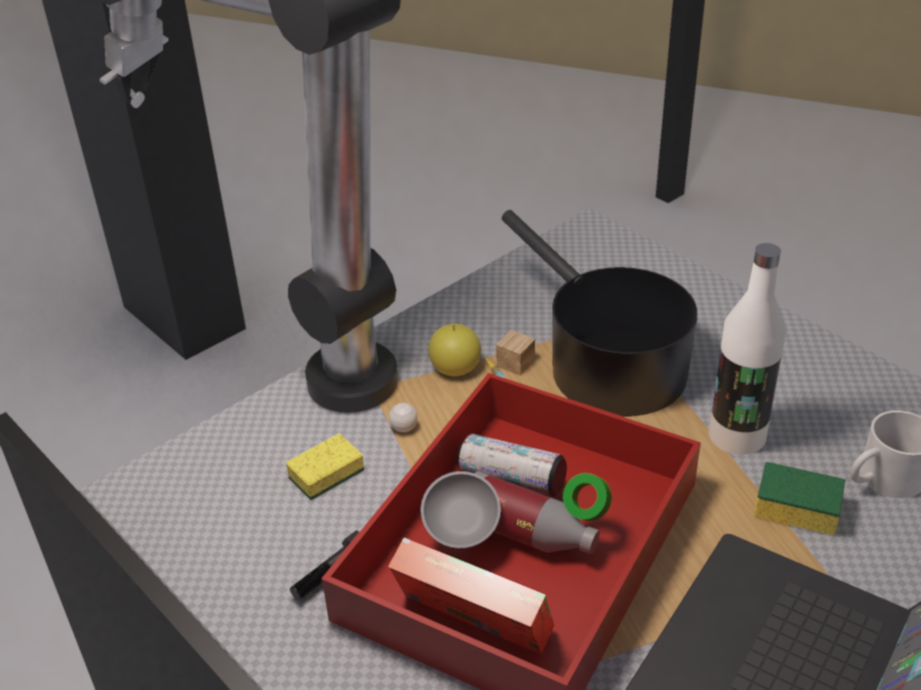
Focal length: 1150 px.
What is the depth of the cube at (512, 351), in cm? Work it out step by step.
Actual size ≈ 6.3 cm
Endpoints: (496, 345), (535, 360)
Apparent size = √((535 - 496)² + (360 - 345)²) = 42 px
Depth = focal length · actual size / apparent size = 1150 · 6.3 / 42 = 172.5 cm
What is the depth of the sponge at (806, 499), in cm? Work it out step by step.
Actual size ≈ 9.6 cm
Endpoints: (759, 488), (840, 507)
Apparent size = √((840 - 759)² + (507 - 488)²) = 83 px
Depth = focal length · actual size / apparent size = 1150 · 9.6 / 83 = 133.0 cm
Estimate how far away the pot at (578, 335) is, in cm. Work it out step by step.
Actual size ≈ 19.4 cm
Endpoints: (557, 386), (608, 268)
Apparent size = √((608 - 557)² + (386 - 268)²) = 129 px
Depth = focal length · actual size / apparent size = 1150 · 19.4 / 129 = 172.9 cm
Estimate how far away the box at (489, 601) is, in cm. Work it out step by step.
Actual size ≈ 19.4 cm
Endpoints: (391, 559), (552, 628)
Apparent size = √((552 - 391)² + (628 - 559)²) = 175 px
Depth = focal length · actual size / apparent size = 1150 · 19.4 / 175 = 127.5 cm
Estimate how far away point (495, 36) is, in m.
4.522
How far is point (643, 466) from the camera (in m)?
1.498
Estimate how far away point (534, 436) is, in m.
1.555
